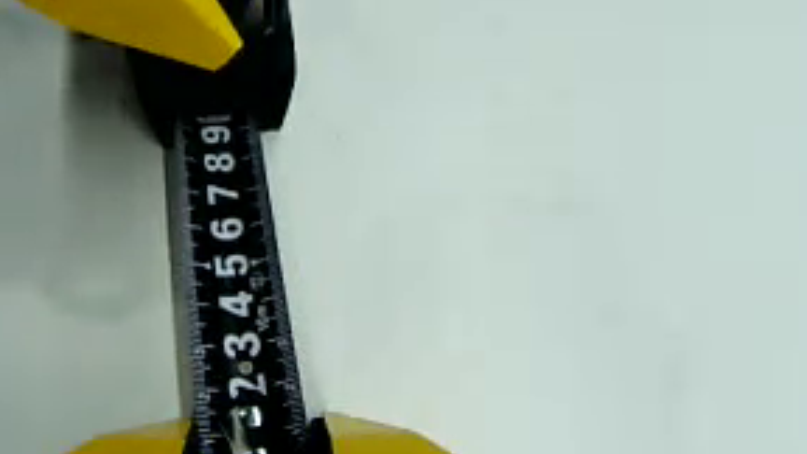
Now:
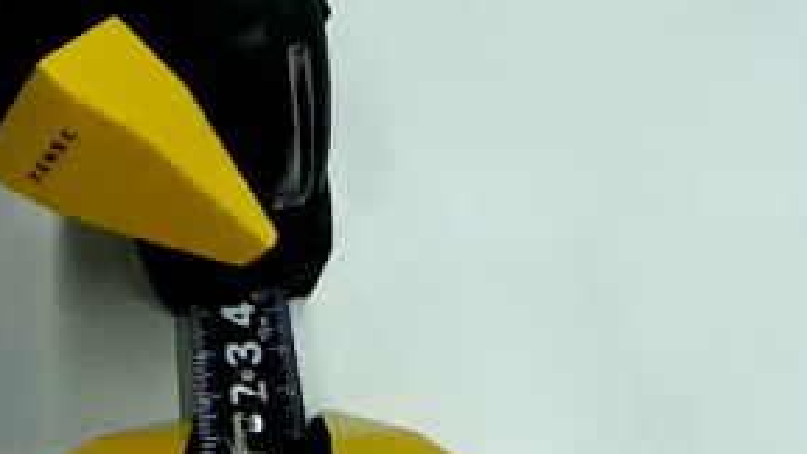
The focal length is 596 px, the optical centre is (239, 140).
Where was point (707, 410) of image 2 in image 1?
[663, 241]
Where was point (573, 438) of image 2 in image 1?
[532, 252]
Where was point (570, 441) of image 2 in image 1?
[530, 255]
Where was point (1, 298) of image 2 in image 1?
[13, 148]
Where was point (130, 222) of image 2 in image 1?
[126, 35]
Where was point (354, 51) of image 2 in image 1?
out of view
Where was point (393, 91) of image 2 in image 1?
out of view
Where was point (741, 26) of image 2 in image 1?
out of view
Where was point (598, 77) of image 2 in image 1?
out of view
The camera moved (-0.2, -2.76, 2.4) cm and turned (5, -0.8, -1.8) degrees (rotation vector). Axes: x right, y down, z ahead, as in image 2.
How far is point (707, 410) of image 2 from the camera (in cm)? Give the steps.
Same point in image 1: (663, 241)
Lens distortion: too large to triangulate
Estimated depth ≈ 11.1 cm
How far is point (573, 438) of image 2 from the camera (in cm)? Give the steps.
Same point in image 1: (532, 252)
Lens distortion: too large to triangulate
Estimated depth ≈ 11.5 cm
